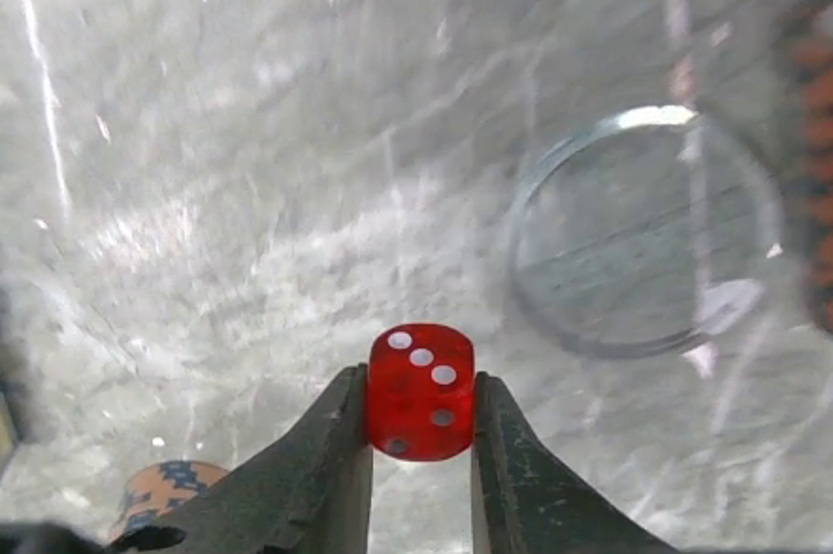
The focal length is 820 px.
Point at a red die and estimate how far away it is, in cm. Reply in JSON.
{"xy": [421, 355], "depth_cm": 13.6}
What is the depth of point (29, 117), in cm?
17.3
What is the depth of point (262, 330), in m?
0.20
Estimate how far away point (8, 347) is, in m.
0.20
